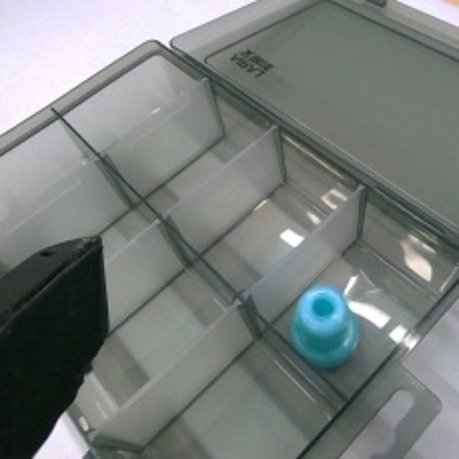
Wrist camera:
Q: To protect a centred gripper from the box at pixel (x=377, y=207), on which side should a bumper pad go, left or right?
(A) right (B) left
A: A
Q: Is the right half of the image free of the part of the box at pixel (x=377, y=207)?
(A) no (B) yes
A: A
